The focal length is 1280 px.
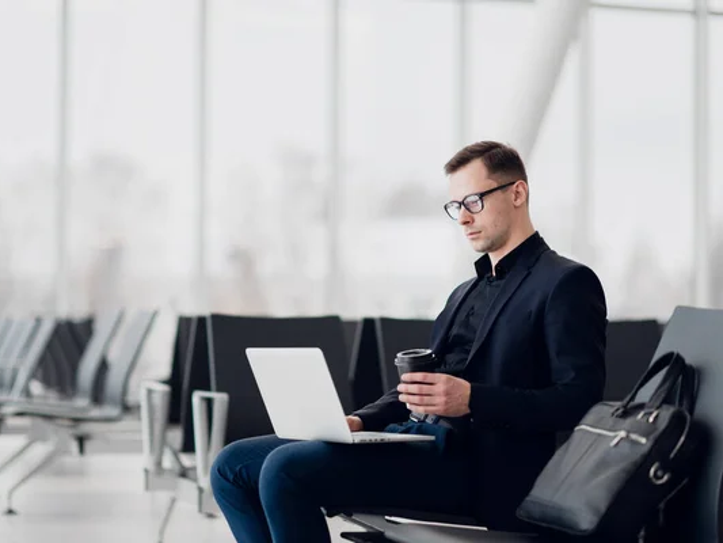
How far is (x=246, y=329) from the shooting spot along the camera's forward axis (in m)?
4.27

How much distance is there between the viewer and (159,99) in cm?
1047

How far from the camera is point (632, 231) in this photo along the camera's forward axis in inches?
459

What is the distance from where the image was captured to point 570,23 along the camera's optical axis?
29.3ft

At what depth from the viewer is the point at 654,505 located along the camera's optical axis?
228cm

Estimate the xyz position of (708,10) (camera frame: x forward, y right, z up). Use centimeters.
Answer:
(1174, 319, 240)

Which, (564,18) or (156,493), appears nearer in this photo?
(156,493)

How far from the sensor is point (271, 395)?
287 cm

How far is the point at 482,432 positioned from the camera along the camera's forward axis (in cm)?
266

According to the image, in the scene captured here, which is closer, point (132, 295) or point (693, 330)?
point (693, 330)

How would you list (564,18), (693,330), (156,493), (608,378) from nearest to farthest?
(693,330), (608,378), (156,493), (564,18)

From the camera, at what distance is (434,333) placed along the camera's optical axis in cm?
300

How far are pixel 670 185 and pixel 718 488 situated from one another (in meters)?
9.70

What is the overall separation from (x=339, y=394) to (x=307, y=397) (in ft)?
5.06

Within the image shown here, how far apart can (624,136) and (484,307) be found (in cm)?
898

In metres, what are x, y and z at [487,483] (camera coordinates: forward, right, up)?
(2.65, 0.26, -0.44)

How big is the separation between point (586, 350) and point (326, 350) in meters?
1.90

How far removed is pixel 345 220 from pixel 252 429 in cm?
681

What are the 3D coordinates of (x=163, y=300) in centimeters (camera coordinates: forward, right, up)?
(1058, -164, -24)

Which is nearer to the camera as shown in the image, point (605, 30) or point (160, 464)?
point (160, 464)

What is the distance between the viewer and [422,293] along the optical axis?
36.6 feet

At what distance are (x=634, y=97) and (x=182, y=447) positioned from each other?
786 cm

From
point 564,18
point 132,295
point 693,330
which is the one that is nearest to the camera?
point 693,330
